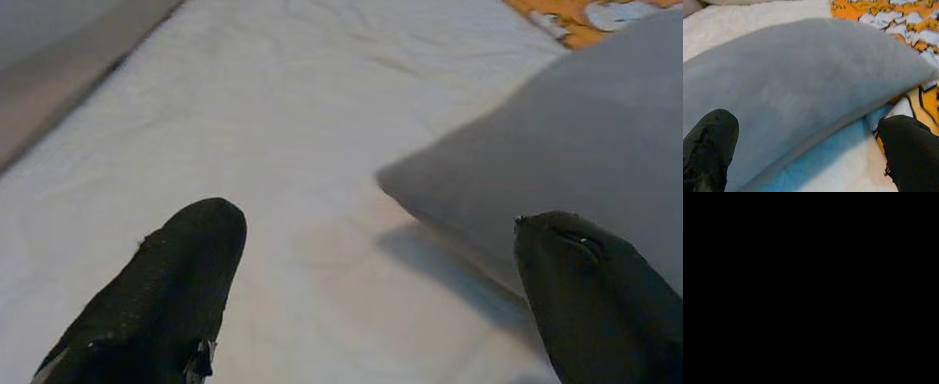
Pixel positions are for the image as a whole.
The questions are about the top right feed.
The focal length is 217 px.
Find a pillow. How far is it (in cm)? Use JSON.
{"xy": [782, 78], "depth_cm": 22.9}
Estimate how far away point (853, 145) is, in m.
0.319
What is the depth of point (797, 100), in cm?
22.7
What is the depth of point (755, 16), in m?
0.922
